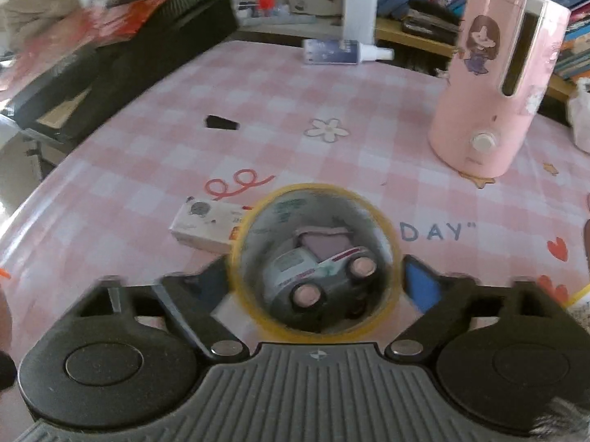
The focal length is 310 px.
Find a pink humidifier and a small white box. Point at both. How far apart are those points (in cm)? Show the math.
Pink humidifier: pixel (495, 91), depth ≈ 18.2 cm
Small white box: pixel (204, 224), depth ≈ 18.2 cm
Gap in the image plane ≈ 21.7 cm
Depth gap = 18.2 - 18.2 = 0.0 cm
Distance = sqrt(gap in the image plane^2 + depth gap^2) = sqrt(21.7^2 + 0.0^2) = 21.7 cm
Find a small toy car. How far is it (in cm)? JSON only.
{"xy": [319, 271], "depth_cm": 11.9}
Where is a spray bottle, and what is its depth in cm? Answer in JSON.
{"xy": [343, 52], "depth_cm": 36.2}
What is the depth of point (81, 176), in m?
0.227
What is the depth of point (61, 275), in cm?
15.8
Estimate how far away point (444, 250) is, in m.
0.191
